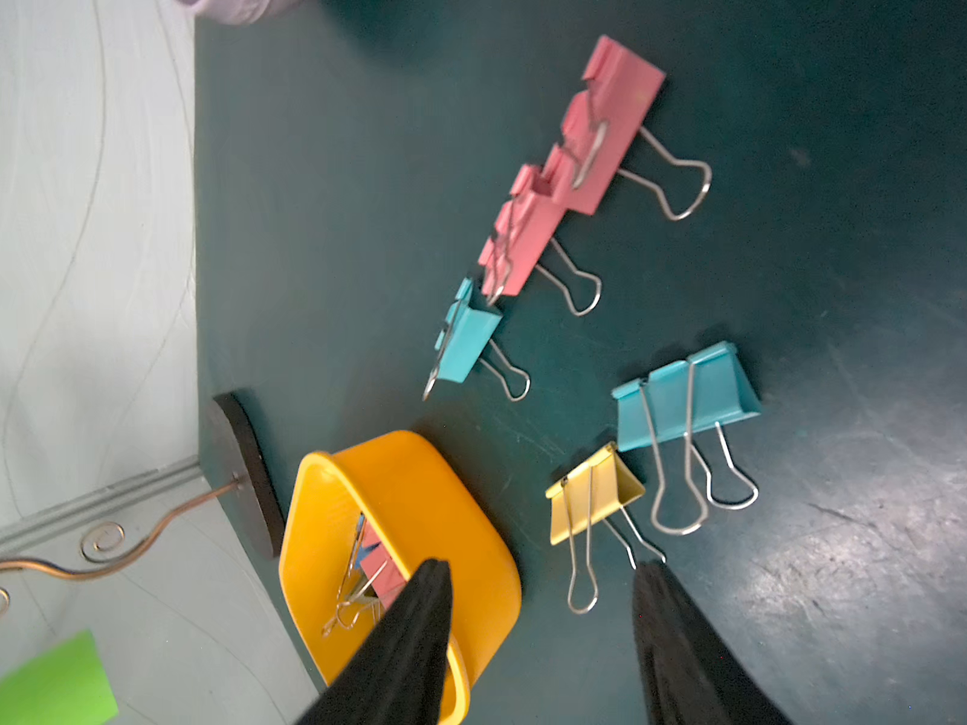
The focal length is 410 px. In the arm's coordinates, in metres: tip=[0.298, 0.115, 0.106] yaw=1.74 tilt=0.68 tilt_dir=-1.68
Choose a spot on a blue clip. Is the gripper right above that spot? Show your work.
Blue clip: at (695, 396)
Going straight down, the gripper lands at: (663, 442)
Offset right in the image ~ 0.009 m
Offset up in the image ~ 0.020 m
Image right, in the arm's axes = (cos(yaw), sin(yaw)) = (cos(1.74), sin(1.74)) = (-0.168, 0.986)
Image up, in the arm's axes = (-sin(yaw), cos(yaw)) = (-0.986, -0.168)
Move = offset right * image right + offset up * image up = 0.009 * (-0.168, 0.986) + 0.020 * (-0.986, -0.168) = (-0.021, 0.006) m
Target = tip + move = (0.298, 0.115) + (-0.021, 0.006) = (0.277, 0.121) m
Length of the move = sqrt((-0.021)**2 + 0.006**2) = 0.022 m
Lined up (within 0.02 m)? 0.022 >= 0.02, so no
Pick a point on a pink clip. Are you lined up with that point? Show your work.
Pink clip: at (599, 129)
Going straight down, the gripper lands at: (663, 442)
Offset right in the image ~ -0.034 m
Offset up in the image ~ 0.106 m
Image right, in the arm's axes = (cos(yaw), sin(yaw)) = (cos(1.74), sin(1.74)) = (-0.168, 0.986)
Image up, in the arm's axes = (-sin(yaw), cos(yaw)) = (-0.986, -0.168)
Move = offset right * image right + offset up * image up = -0.034 * (-0.168, 0.986) + 0.106 * (-0.986, -0.168) = (-0.099, -0.051) m
Target = tip + move = (0.298, 0.115) + (-0.099, -0.051) = (0.199, 0.064) m
Length of the move = sqrt((-0.099)**2 + (-0.051)**2) = 0.111 m
Lined up (within 0.02 m)? 0.111 >= 0.02, so no
